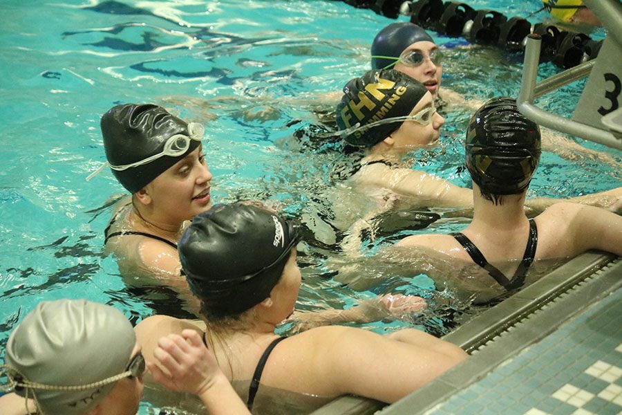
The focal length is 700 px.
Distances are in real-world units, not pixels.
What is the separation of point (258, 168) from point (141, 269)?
2.41 metres

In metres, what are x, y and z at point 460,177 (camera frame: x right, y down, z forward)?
(1.31, -0.26, 6.09)

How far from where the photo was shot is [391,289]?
4020 mm

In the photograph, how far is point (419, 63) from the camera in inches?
257

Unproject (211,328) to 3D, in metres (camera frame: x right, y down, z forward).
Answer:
(-0.41, 0.50, 2.87)

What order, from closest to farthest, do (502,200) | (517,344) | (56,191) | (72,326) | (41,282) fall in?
1. (72,326)
2. (517,344)
3. (502,200)
4. (41,282)
5. (56,191)

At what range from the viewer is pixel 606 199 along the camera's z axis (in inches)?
167

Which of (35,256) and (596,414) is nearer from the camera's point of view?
(596,414)

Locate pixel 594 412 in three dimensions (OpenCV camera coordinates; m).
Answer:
(0.94, 0.68, 2.32)

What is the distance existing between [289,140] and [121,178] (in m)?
2.58

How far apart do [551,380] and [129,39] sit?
314 inches

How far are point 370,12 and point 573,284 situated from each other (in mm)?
8338

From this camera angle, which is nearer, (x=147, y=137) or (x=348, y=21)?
(x=147, y=137)

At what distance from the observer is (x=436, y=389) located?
243 centimetres

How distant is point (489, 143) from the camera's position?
3.36 metres

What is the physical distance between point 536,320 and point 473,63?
6.19 meters

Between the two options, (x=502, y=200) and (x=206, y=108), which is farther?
(x=206, y=108)

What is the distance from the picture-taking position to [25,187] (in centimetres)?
572

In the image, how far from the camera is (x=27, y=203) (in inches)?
217

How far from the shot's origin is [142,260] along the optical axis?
387cm

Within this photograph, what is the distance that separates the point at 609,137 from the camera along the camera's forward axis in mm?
1915

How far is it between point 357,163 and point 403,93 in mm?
653

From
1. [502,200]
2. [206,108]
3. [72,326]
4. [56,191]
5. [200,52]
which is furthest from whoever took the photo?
[200,52]
